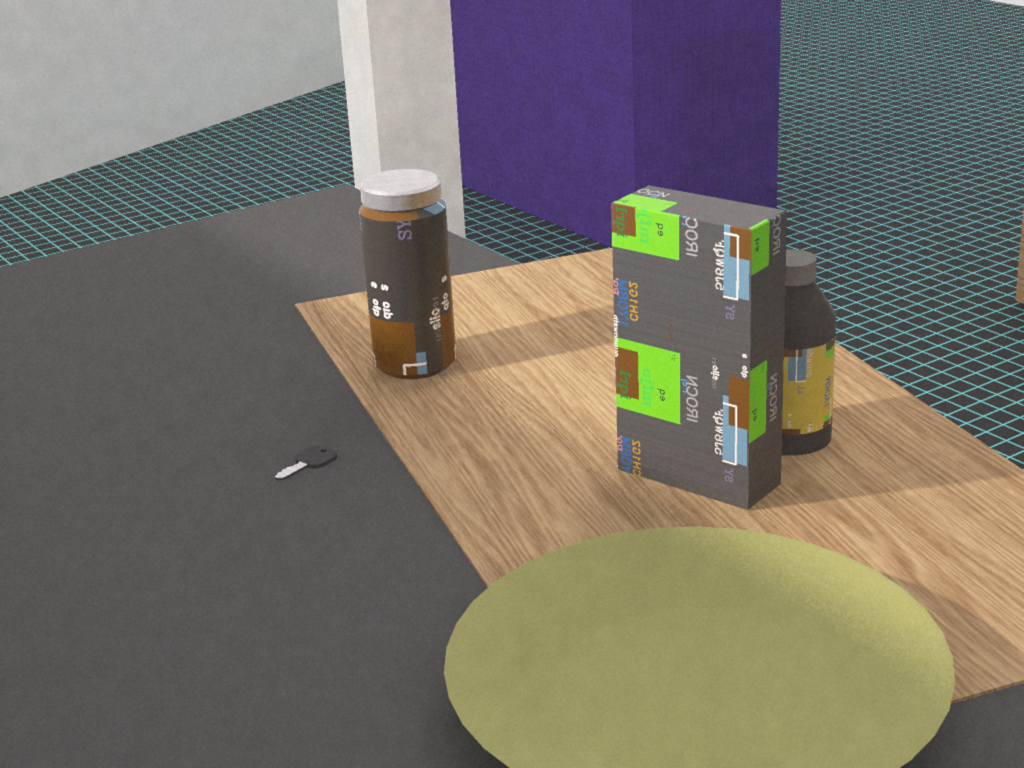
Estimate the camera's range to the box near (699, 342). Give it in centimeters.
93.2 cm
Which one is closer up, the jar near (407, 273) or the plate near (698, 657)?
The plate
Estimate how far from the lens the key near (309, 460) is. Give it in centimeters.
104.2 cm
Ranking pixel (673, 421) and pixel (995, 7) by distance from the camera, which comes out farther?
Pixel (995, 7)
What's the difference between how far pixel (795, 459) is and how far pixel (624, 621) is from the camera? Give it in centimeters.
16.5 cm
How far would I have to move to get from the key near (309, 460) to the plate near (698, 657) in a straight line? Give it in centimeters.
33.5 cm
How far apart are pixel (686, 452) and the box near (699, 342) in real space, point to point? Give it in centimeters.
7.6 cm
